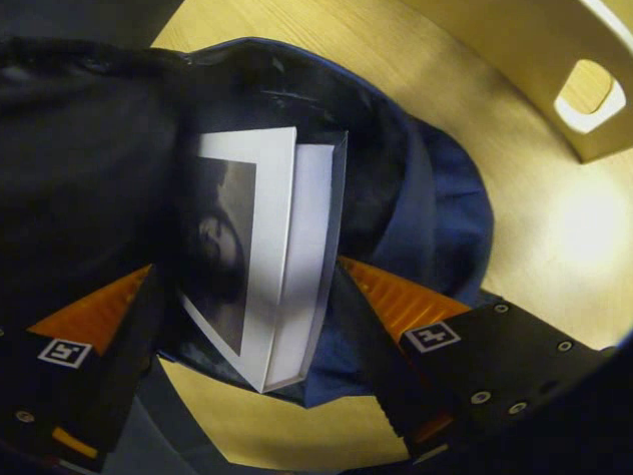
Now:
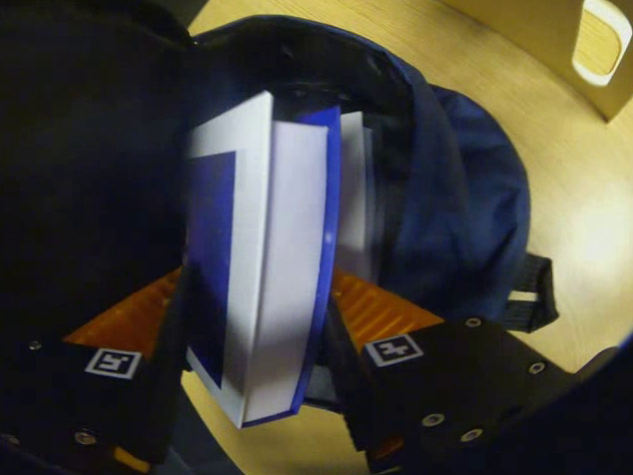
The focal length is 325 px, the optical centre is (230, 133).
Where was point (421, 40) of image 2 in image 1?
[400, 56]
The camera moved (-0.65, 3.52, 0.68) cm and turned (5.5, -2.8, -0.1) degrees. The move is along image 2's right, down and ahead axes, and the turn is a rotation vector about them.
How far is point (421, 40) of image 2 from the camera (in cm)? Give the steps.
Match in image 1: (400, 56)
Lens distortion: too large to triangulate
Depth ≈ 20.8 cm
